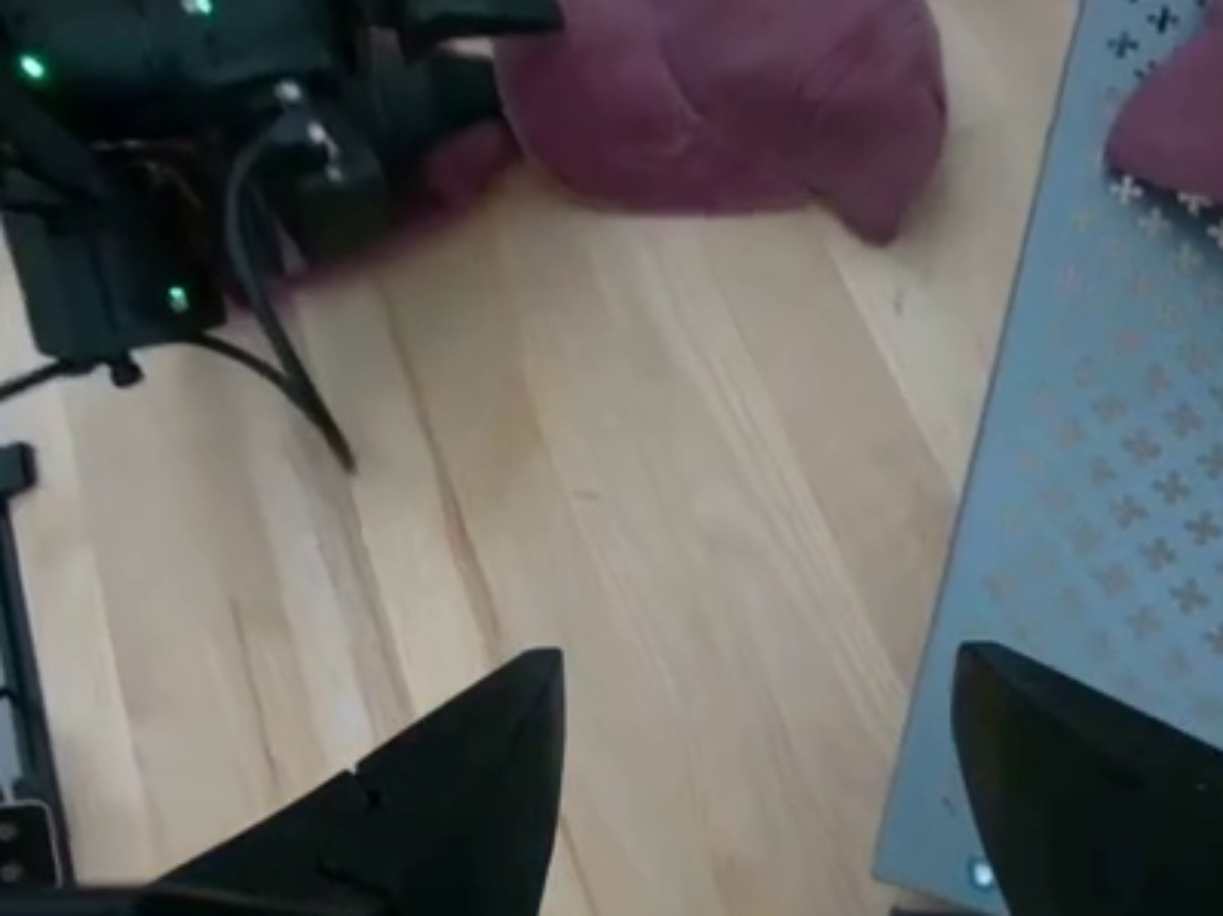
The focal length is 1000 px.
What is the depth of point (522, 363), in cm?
44.3
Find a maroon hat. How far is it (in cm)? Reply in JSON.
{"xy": [734, 84], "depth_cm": 37.4}
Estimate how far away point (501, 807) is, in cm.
7.9
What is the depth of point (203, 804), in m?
0.440
